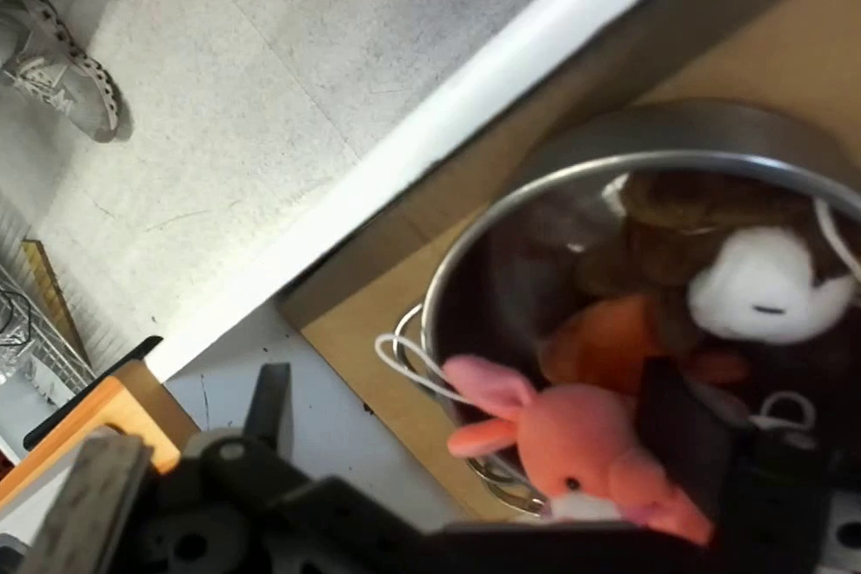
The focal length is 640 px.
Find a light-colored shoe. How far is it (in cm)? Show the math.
Pixel: (51, 70)
Edge pixels: (25, 92), (79, 47)
Span in the image = sqrt((79 - 25)^2 + (92 - 47)^2) = 70 px
Real span: about 10.2 cm
Depth = focal length * real span / span in the image = 640 * 10.2 / 70 = 93.3 cm
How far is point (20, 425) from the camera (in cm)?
120.2
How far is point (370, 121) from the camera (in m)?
0.783
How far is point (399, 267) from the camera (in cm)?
25.3
